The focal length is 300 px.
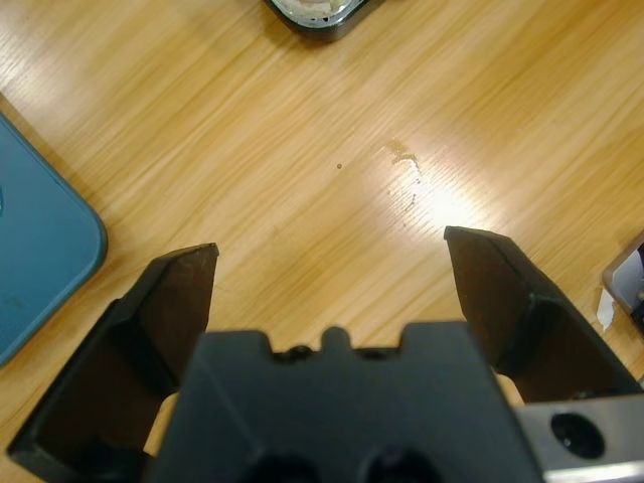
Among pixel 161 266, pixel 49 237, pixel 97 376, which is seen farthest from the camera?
pixel 49 237

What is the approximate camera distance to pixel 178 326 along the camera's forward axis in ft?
0.299

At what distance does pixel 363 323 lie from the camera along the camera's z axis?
0.246 metres

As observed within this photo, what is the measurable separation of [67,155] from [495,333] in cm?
29.3

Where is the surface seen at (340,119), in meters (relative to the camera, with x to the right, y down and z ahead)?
(0.009, -0.109, 0.229)

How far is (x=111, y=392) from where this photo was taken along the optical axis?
0.070 m

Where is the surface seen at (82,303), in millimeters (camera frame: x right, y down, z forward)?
(-191, 33, 229)

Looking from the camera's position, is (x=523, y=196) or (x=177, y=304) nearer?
(x=177, y=304)

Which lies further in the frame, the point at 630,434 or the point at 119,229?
the point at 119,229

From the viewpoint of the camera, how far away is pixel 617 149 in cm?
24.5

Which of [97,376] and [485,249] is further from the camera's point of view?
[485,249]

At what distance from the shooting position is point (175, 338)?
0.291 feet

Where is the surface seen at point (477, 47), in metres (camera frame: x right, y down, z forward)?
(0.115, -0.166, 0.230)

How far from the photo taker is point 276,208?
0.232m

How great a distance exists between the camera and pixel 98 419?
0.214ft

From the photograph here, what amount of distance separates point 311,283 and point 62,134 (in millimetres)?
215

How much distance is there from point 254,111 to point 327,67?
2.53 inches

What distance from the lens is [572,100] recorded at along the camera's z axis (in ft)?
0.782

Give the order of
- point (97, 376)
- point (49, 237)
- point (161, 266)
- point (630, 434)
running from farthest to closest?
point (49, 237), point (161, 266), point (97, 376), point (630, 434)

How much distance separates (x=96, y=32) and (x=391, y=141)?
9.16 inches

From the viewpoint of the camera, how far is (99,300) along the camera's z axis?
0.229 m

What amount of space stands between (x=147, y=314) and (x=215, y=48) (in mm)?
223

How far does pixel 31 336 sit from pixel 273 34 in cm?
29.5
